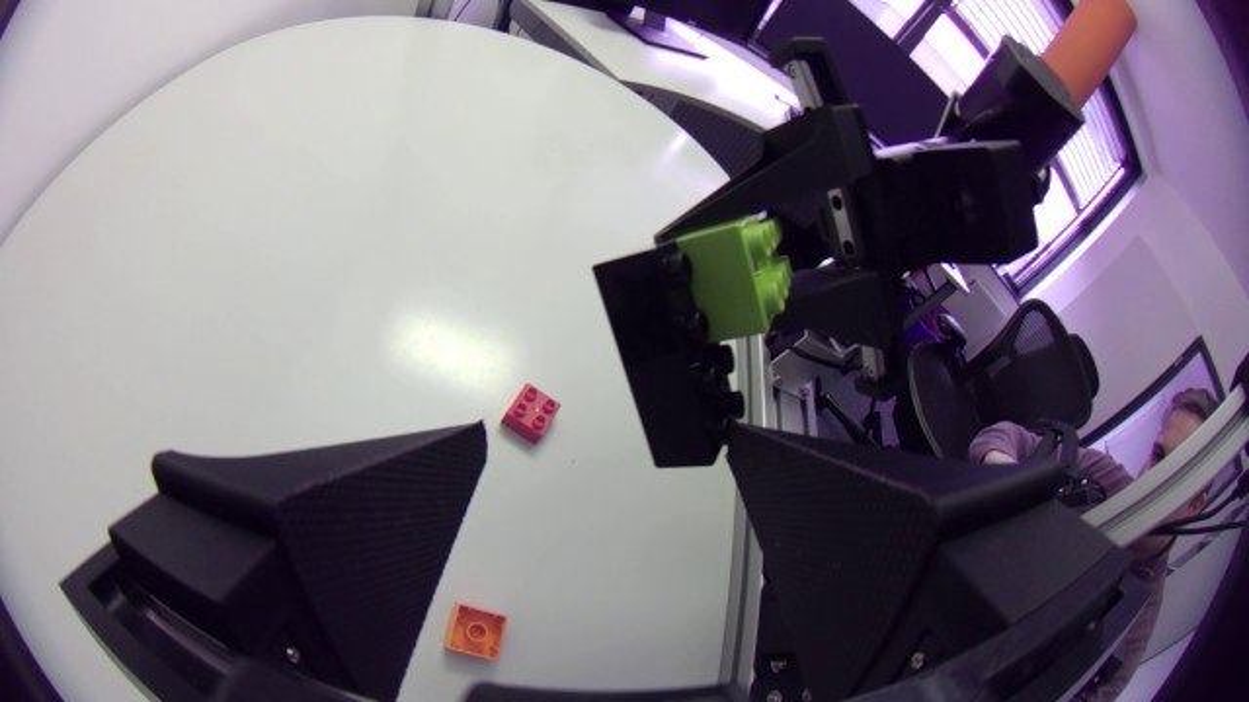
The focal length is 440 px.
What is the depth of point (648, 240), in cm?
52.8
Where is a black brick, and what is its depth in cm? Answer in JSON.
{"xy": [672, 361], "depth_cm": 11.4}
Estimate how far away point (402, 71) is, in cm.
53.0
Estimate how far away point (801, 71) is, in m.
0.151
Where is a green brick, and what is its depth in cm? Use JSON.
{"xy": [738, 273], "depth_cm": 11.3}
